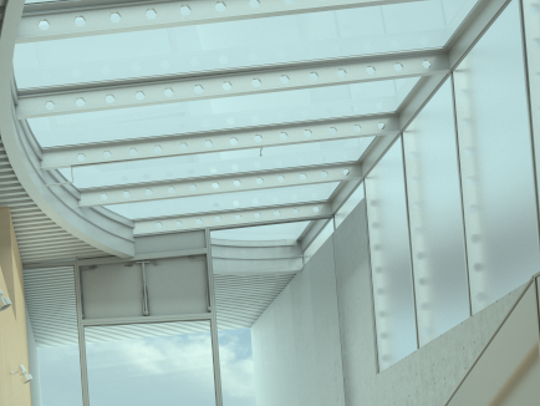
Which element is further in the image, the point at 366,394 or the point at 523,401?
the point at 366,394

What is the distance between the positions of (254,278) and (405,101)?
4.13 metres

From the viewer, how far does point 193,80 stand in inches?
455

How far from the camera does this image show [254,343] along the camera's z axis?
16.0 metres

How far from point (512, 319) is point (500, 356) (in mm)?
269

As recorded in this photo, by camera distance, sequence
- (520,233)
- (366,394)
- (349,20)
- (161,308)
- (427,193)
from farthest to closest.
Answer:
(161,308) > (366,394) > (427,193) > (349,20) > (520,233)

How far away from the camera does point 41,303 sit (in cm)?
1568

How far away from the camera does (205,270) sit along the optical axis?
16317mm

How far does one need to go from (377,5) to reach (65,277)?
736cm

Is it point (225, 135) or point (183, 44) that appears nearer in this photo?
point (183, 44)

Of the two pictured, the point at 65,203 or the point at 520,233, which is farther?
the point at 65,203

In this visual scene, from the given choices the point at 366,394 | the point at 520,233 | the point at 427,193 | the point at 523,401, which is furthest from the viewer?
the point at 366,394

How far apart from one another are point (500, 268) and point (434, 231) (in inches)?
74.8

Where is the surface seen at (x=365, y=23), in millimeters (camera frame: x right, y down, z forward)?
(871, -1603, 11117)

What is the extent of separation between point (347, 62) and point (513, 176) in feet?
7.76

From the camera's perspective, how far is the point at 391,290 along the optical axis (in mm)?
13956

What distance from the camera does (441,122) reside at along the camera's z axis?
12321mm

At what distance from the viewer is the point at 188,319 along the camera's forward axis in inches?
628

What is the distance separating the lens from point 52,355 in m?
15.5

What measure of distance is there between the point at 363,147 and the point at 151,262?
11.9ft

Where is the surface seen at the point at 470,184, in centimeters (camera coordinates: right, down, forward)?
(200, -13, 1140)

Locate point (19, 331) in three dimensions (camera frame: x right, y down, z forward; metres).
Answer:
(-3.08, 1.51, 12.99)

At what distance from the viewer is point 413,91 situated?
42.8ft
